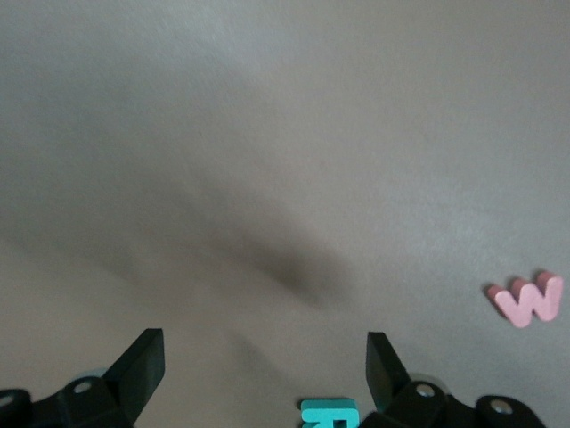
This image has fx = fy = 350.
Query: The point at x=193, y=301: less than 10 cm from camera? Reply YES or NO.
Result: NO
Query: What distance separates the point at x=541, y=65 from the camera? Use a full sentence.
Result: The point at x=541, y=65 sits 17.1 cm from the camera.
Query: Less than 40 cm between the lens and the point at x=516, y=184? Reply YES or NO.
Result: YES
